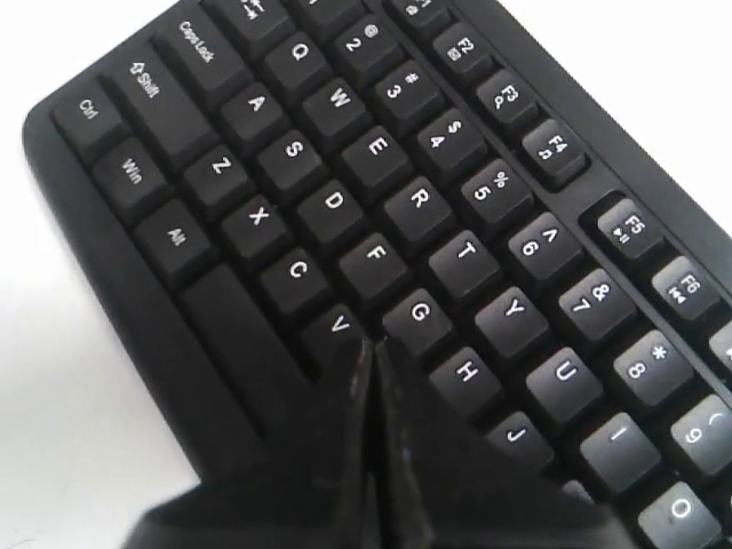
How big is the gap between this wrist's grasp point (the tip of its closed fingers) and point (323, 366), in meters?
0.026

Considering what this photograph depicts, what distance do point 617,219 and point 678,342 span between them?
33 mm

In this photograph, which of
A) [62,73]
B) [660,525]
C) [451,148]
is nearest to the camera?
[660,525]

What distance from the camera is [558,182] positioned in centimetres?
14.8

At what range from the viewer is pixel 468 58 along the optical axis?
156 millimetres

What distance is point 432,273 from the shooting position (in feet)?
0.473

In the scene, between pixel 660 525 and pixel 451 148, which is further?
pixel 451 148

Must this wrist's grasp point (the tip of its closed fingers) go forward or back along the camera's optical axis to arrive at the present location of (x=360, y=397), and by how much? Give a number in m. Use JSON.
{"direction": "back", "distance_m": 0.031}

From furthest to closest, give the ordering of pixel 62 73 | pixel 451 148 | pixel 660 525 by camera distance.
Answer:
pixel 62 73, pixel 451 148, pixel 660 525

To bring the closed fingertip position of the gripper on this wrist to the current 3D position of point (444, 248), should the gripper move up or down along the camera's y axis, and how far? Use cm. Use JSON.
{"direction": "up", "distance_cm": 3.4}

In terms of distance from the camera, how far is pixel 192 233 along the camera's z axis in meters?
0.154

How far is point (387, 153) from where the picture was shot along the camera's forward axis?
15.2 centimetres

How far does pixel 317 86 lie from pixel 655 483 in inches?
5.15

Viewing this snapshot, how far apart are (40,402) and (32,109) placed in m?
0.087

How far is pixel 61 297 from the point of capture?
16.8 cm

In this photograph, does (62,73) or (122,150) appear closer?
(122,150)

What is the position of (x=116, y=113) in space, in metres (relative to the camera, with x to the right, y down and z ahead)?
(-0.072, -0.040, 0.164)

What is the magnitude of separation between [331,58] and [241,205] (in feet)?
0.161

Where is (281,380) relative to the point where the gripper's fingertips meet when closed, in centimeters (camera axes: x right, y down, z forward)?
(-2.3, -0.1, 2.3)

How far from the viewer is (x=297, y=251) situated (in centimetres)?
14.9

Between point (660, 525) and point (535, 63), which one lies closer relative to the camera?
point (660, 525)

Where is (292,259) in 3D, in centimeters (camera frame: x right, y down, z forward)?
(-1.9, 0.2, 14.9)

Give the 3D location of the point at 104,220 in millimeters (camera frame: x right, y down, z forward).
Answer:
(-74, -9, 161)

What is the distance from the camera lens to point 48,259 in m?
0.171

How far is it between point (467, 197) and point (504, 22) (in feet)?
0.175

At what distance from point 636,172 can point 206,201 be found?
11.4 cm

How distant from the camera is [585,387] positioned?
13.5 centimetres
